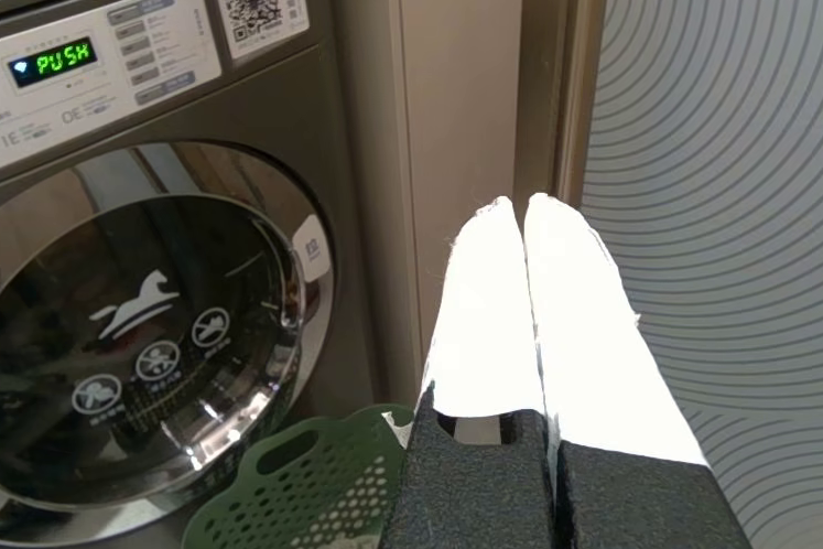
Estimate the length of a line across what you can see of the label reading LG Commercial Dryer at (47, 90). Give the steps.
True size ≈ 9.9 cm
Edges: (29, 29), (63, 141)
Size in the image = √((63 - 29)² + (141 - 29)²) = 117 px
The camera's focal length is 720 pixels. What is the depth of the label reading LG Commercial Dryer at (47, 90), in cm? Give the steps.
Distance from the camera = focal length · true size / size in the image = 720 · 9.9 / 117 = 60.9 cm
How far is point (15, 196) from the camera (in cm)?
63.7
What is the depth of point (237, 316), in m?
0.915
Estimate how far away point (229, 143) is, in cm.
78.2
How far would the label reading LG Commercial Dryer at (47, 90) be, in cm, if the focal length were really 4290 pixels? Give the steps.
Distance from the camera = focal length · true size / size in the image = 4290 · 9.9 / 117 = 363.0 cm
